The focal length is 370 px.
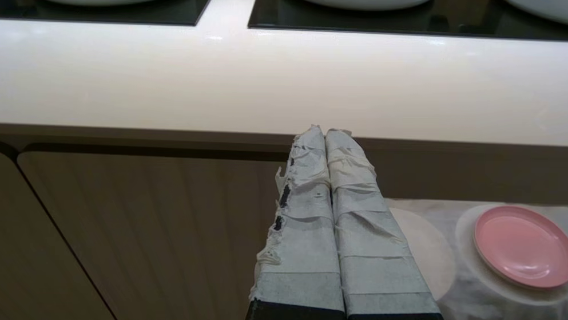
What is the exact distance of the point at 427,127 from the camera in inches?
15.76

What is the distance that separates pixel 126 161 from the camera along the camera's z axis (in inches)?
16.56

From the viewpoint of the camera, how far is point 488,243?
767mm

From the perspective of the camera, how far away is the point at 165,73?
0.48 meters

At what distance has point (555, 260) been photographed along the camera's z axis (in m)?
0.73

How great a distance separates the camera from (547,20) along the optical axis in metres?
0.64

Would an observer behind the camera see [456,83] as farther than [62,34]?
No

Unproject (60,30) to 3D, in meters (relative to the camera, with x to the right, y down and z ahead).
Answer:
(-0.342, -0.198, 0.576)

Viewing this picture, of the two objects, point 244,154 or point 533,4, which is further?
point 533,4

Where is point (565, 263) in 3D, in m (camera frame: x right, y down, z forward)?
(0.562, 0.206, 0.721)

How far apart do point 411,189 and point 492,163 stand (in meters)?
0.09

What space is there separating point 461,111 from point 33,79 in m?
0.52

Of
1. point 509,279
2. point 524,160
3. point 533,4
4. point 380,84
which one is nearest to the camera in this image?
point 524,160

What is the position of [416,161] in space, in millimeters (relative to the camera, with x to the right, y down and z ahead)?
(146, 2, 407)

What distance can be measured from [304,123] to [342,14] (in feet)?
1.07

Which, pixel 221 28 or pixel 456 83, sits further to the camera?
pixel 221 28

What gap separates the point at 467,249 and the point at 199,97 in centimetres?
63.8

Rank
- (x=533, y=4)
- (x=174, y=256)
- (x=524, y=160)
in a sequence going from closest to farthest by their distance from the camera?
(x=524, y=160) < (x=174, y=256) < (x=533, y=4)

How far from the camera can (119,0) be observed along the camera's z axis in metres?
0.63

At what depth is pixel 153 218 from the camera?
0.49 m

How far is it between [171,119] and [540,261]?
0.77 metres

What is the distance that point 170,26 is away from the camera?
0.60 metres

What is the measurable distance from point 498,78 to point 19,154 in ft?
1.95
